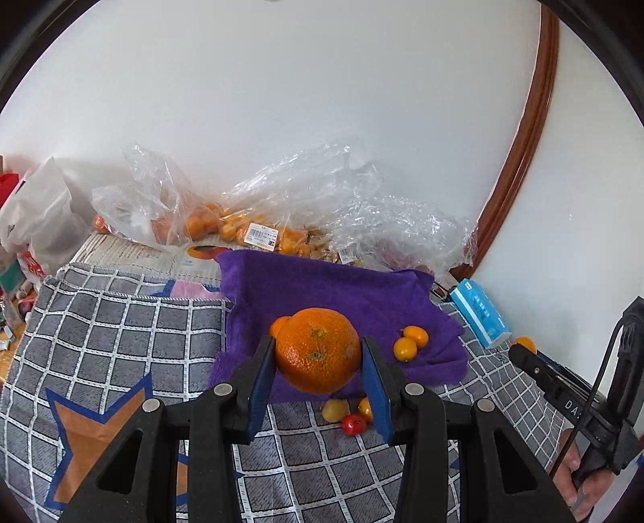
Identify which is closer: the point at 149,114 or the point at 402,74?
the point at 149,114

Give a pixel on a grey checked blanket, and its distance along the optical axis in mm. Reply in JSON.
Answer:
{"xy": [121, 322], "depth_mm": 213}

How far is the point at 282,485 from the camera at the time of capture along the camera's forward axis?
5.94 inches

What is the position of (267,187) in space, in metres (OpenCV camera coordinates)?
(-0.085, -0.155, 0.392)

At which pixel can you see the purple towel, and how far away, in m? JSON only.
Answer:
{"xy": [322, 286], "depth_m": 0.390}

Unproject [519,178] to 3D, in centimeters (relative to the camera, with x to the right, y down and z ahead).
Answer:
(60.6, -30.5, 51.2)

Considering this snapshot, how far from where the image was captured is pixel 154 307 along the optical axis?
24.7cm

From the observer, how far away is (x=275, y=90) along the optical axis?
13.60 inches

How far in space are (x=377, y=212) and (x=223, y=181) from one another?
296 mm

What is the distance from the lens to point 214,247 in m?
0.38

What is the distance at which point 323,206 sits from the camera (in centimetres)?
44.6

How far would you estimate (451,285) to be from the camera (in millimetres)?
598

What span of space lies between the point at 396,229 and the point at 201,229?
346 mm

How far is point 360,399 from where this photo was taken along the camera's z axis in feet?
0.82

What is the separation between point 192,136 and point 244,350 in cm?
39.4

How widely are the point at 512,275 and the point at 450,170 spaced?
0.36 m

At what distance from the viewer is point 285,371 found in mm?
101

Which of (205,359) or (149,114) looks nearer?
(205,359)

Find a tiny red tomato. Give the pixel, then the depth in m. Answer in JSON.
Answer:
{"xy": [353, 423], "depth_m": 0.211}
